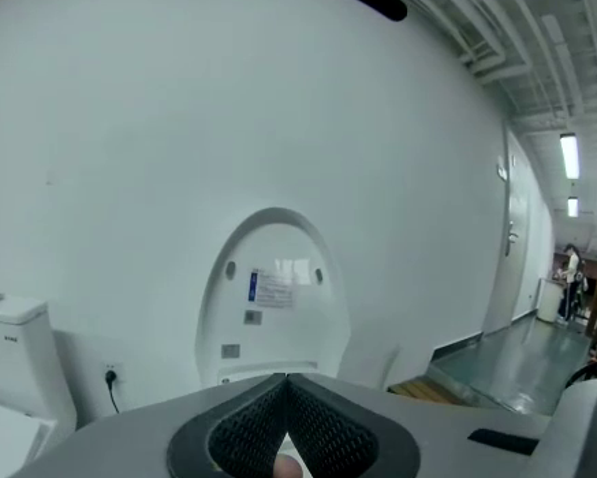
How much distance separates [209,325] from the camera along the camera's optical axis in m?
0.472

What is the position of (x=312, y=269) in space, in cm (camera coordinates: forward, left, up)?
(62.4, -4.2, -9.3)

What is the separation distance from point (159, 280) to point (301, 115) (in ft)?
2.303

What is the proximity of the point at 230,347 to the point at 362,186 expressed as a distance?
71.4 centimetres

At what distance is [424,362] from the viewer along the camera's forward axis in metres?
1.049

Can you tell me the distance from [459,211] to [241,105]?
125.0 centimetres

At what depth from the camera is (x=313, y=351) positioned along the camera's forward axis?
0.578m

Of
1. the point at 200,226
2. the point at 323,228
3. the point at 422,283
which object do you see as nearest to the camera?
the point at 200,226

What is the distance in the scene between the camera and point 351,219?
0.759 m

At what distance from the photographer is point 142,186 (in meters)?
0.496

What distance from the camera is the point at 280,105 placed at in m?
0.649

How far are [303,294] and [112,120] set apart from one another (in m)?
0.793

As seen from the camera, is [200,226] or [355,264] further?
[355,264]

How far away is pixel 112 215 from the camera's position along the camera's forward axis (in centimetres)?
46.1

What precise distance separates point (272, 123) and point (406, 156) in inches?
24.03

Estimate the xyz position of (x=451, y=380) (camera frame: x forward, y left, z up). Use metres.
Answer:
(0.932, -0.968, -0.817)

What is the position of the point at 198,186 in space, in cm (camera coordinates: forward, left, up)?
(55.7, 28.3, 15.9)

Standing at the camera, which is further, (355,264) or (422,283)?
(422,283)

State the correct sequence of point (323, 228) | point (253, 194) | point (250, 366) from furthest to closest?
point (323, 228), point (253, 194), point (250, 366)

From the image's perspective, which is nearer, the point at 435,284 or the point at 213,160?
the point at 213,160

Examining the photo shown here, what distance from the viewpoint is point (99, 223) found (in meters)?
0.444

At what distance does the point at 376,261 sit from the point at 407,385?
0.839 metres

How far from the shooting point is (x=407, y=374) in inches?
39.09
